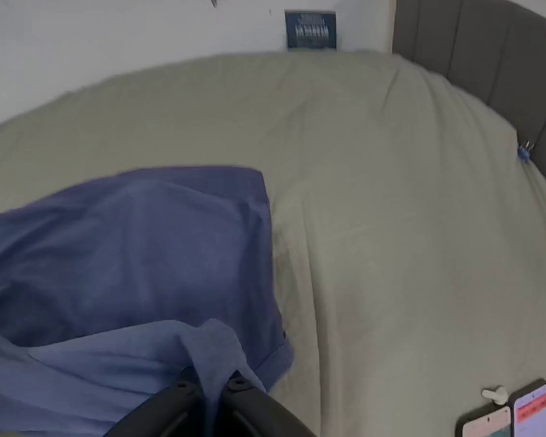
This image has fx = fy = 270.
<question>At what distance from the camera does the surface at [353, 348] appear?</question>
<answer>The camera's distance to the surface at [353, 348] comes out to 20.4 cm.</answer>
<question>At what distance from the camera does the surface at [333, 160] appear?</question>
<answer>The camera's distance to the surface at [333, 160] comes out to 35.0 cm.</answer>
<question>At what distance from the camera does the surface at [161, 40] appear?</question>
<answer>The camera's distance to the surface at [161, 40] comes out to 74.6 cm.</answer>
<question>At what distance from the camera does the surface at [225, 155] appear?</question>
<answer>The camera's distance to the surface at [225, 155] comes out to 35.9 cm.</answer>
